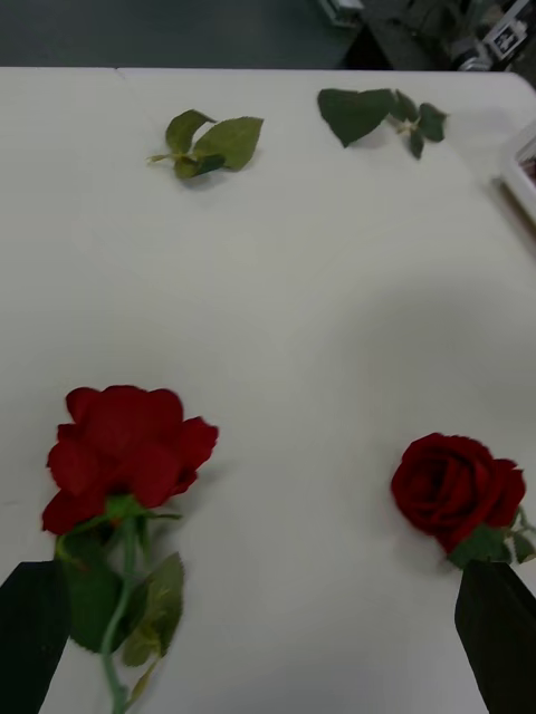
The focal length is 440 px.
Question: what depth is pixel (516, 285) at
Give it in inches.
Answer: Estimated at 21.9in.

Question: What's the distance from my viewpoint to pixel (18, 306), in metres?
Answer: Its depth is about 0.272m.

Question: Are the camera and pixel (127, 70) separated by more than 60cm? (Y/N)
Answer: N

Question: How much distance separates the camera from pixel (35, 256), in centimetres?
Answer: Estimated at 28.9cm.

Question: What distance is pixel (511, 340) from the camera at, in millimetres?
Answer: That's 503mm.

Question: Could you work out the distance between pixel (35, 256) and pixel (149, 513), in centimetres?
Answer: ~18.5cm

